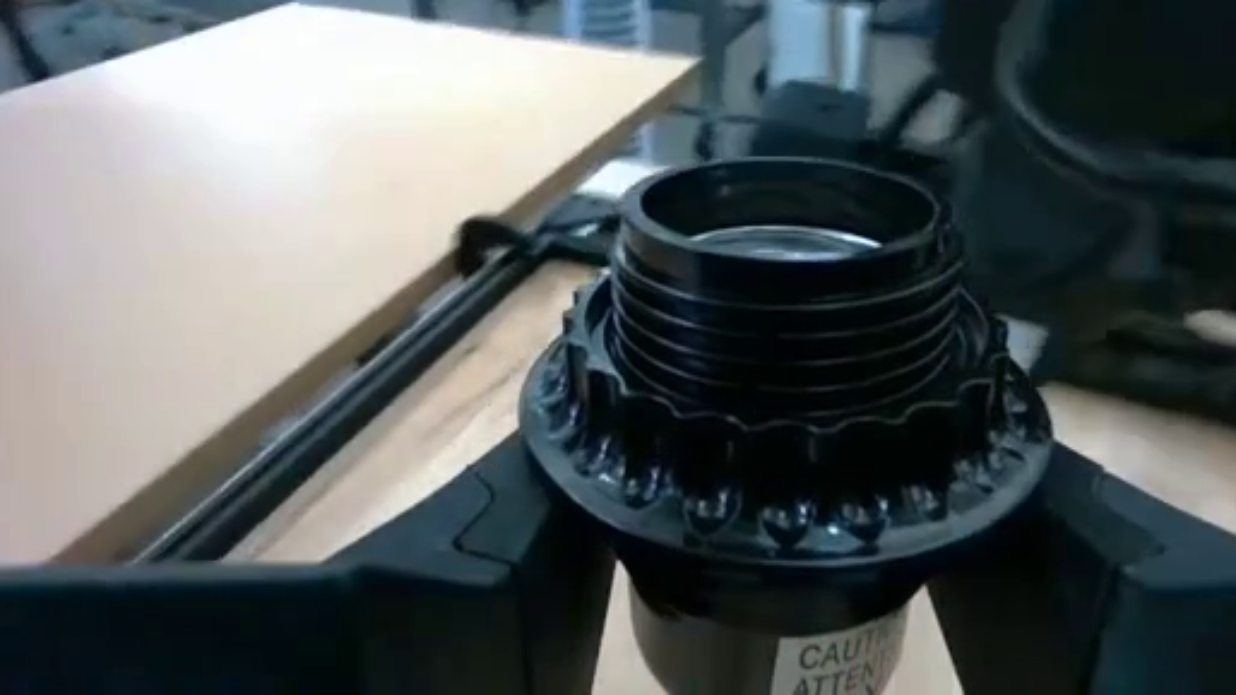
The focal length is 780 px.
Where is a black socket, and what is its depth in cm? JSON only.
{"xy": [787, 422], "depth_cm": 7.1}
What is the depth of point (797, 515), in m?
0.07
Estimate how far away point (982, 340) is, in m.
0.08
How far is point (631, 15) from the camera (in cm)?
162.7
